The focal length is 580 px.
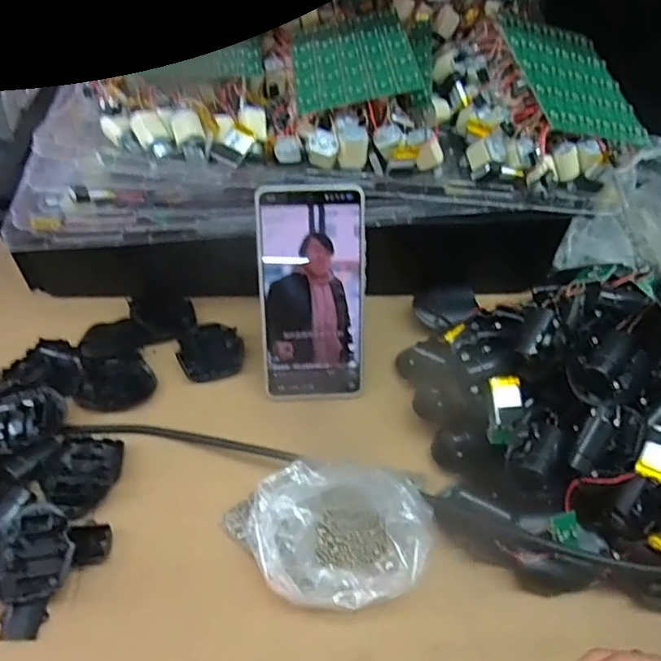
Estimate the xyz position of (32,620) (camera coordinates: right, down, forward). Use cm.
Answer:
(-18.3, 17.8, 35.8)

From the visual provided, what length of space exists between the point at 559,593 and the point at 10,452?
386mm

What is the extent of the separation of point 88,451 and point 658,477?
1.252ft

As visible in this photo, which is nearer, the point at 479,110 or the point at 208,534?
the point at 208,534

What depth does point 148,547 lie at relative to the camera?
1.290ft

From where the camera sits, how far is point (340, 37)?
463 millimetres

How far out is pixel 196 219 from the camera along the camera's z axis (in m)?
0.44

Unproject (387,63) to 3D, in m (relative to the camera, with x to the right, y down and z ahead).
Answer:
(0.042, -0.195, 0.426)

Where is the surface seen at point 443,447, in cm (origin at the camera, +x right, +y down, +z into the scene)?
(8.4, 8.7, 43.3)

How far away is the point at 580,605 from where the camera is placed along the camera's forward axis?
14.49 inches

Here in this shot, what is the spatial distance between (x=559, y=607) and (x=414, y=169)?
313 millimetres

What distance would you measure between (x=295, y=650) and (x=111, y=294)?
351 millimetres

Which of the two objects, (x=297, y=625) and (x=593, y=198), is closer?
(x=297, y=625)

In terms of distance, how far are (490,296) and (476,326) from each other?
130mm

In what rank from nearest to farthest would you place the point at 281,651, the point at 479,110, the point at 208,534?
the point at 281,651 → the point at 208,534 → the point at 479,110

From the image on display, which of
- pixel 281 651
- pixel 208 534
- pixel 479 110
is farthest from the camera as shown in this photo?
pixel 479 110

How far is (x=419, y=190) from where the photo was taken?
16.92 inches

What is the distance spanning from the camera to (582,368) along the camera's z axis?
0.38m

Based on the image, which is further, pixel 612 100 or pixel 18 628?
pixel 612 100

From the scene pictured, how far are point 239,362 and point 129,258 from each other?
0.15m

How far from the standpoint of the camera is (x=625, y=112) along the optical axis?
46.3cm

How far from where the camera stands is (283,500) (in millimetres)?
377

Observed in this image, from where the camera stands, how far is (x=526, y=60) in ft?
1.46
